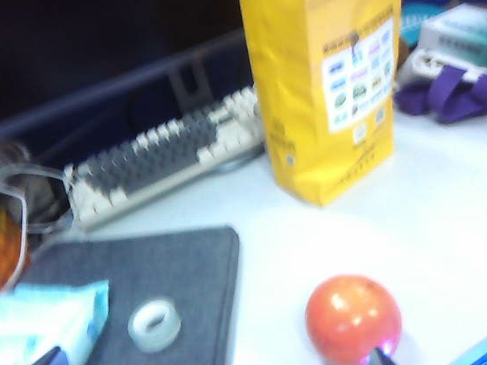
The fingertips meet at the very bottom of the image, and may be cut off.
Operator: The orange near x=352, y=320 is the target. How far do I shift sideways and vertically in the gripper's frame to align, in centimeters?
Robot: right: 8.1, then down: 14.9
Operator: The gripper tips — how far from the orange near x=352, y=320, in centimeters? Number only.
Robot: 22.8
